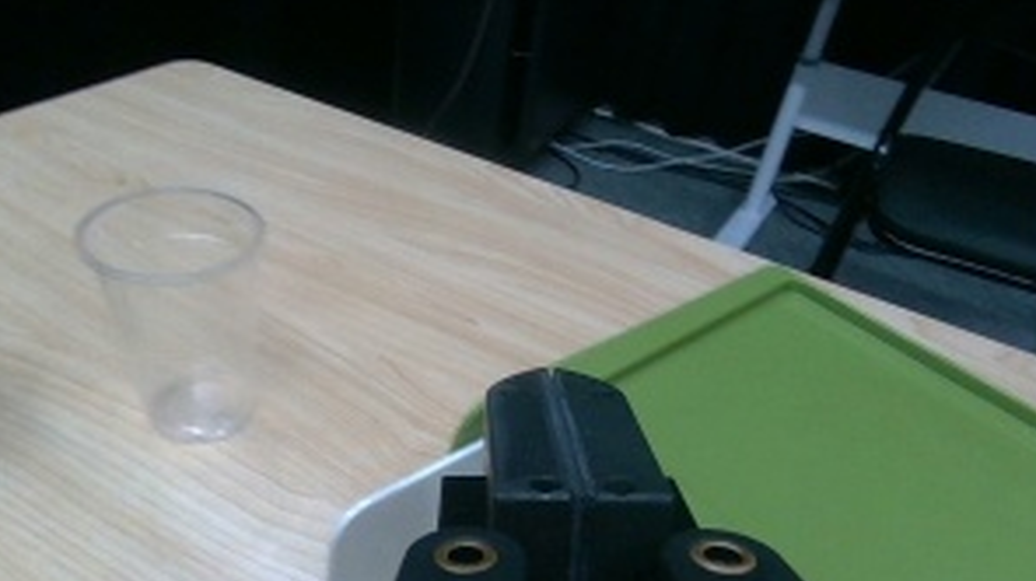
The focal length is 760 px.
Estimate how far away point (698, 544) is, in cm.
7.5
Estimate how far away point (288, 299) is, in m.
0.431
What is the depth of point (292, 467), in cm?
33.6
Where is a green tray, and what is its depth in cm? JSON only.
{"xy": [985, 540], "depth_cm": 17.7}
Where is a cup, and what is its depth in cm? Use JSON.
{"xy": [169, 236], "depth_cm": 32.7}
